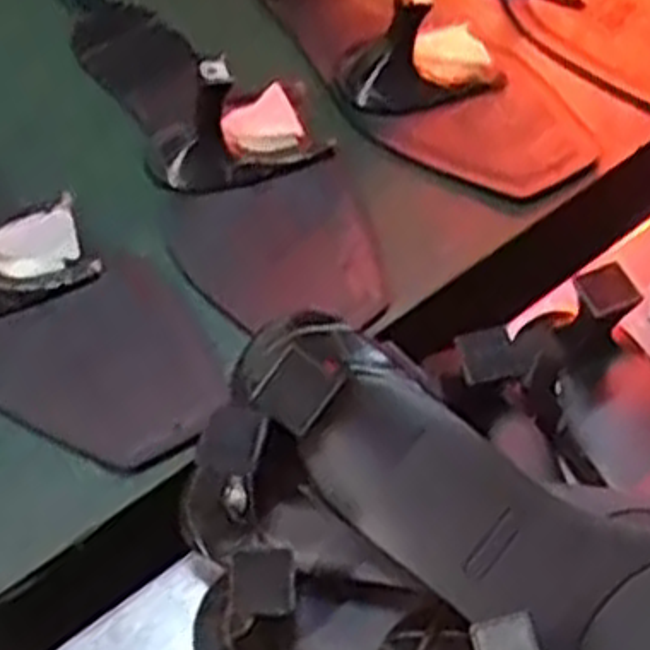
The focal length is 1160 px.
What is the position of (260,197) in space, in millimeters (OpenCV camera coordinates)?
(-29, -57, 531)

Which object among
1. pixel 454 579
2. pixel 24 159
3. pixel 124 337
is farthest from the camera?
pixel 24 159

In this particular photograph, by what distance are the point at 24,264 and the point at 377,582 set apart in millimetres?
218

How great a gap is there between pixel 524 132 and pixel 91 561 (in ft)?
0.905

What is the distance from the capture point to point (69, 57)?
1.936ft

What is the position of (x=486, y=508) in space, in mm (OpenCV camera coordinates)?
(52, 59, 367)

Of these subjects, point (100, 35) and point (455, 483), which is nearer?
point (455, 483)

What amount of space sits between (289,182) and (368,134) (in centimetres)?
4.5

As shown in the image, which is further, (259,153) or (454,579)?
(259,153)

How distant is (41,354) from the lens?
1.611 ft

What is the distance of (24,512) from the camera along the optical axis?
0.442 metres

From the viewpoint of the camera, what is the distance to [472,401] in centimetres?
43.0

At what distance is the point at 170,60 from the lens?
583 millimetres

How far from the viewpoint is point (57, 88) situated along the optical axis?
57.7cm

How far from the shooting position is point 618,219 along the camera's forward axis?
62.8cm

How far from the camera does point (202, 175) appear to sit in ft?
1.746

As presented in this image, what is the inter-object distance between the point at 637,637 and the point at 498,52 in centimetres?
33.3

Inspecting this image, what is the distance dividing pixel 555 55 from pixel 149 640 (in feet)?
1.156

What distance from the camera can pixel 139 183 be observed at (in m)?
0.537

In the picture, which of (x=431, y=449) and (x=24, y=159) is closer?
(x=431, y=449)

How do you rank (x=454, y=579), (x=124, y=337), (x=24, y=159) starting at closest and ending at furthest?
(x=454, y=579) < (x=124, y=337) < (x=24, y=159)

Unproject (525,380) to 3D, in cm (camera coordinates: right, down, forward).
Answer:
(7.8, 2.1, 44.6)

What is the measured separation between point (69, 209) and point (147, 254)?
0.132ft
